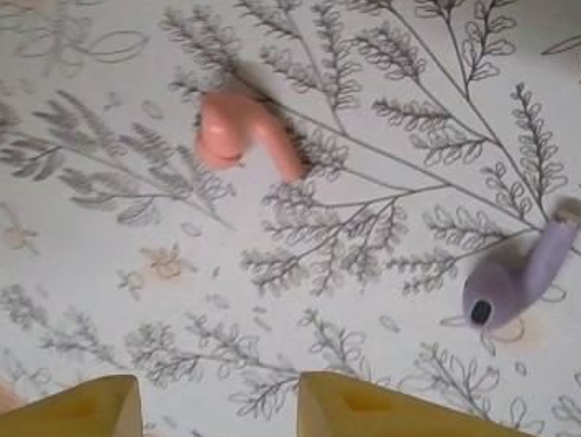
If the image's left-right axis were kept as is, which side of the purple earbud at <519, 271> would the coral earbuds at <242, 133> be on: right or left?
left
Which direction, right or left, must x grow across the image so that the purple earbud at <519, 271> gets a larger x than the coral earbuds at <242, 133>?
right
